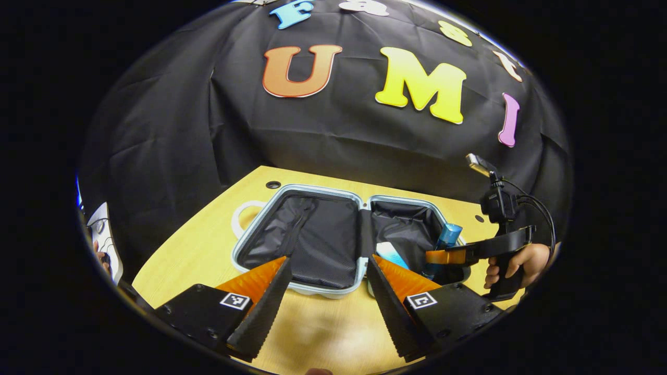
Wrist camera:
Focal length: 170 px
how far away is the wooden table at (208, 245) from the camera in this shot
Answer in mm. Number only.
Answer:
262
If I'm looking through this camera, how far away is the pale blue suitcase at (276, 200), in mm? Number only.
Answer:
351
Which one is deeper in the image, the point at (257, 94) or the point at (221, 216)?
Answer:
point at (257, 94)
